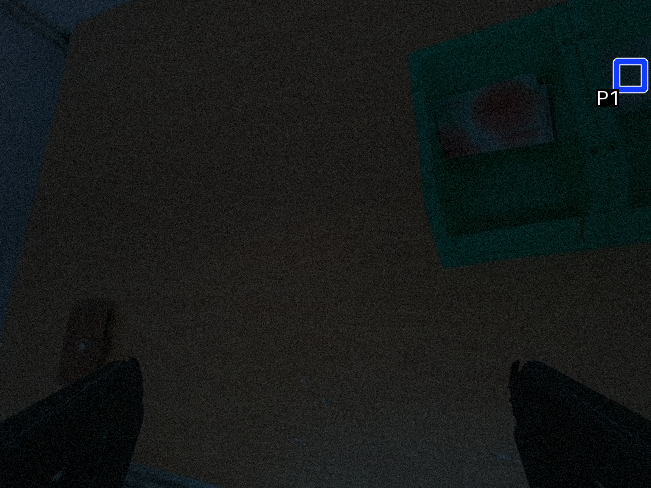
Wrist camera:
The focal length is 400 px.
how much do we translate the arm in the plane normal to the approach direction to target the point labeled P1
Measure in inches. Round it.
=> Right 10 inches / up 2 inches
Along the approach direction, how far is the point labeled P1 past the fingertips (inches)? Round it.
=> Roughly 11 inches
